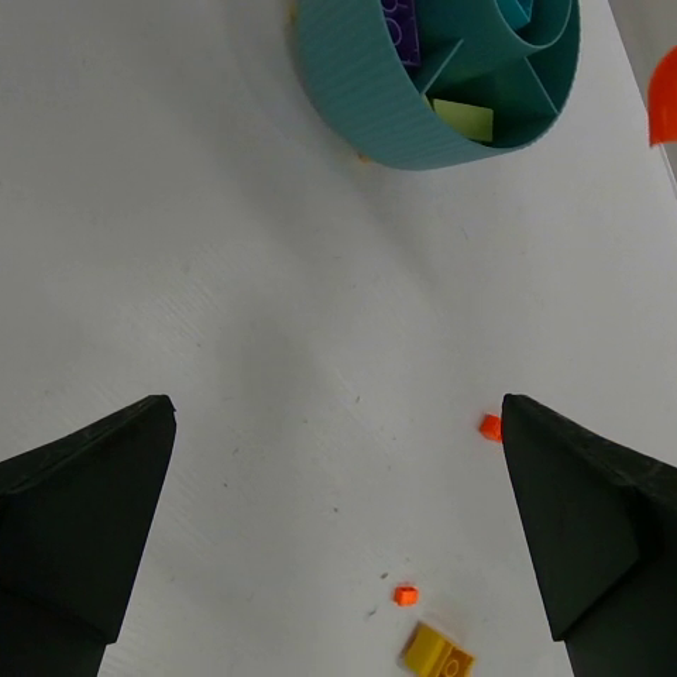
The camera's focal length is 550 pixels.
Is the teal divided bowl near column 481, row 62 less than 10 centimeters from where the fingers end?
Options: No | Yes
No
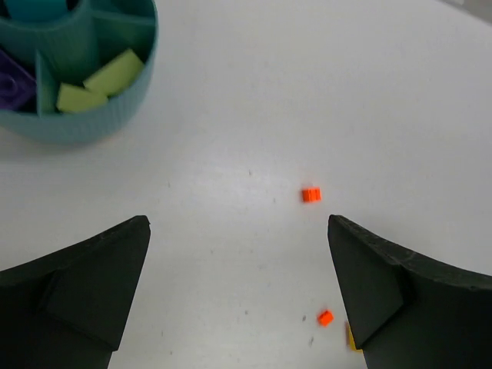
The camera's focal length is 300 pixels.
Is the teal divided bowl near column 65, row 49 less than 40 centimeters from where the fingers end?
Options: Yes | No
Yes
